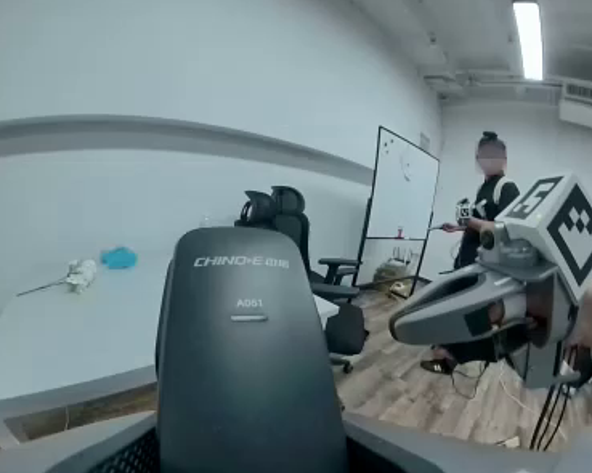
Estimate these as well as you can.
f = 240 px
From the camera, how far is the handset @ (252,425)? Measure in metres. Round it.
Depth: 0.06 m.
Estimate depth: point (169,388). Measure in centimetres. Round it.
Looks like 7 cm.
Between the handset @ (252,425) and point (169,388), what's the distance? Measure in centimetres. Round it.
Looks like 3 cm.
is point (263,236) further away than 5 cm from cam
Yes
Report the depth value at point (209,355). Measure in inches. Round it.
Approximately 3 in.
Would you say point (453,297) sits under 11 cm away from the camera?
No
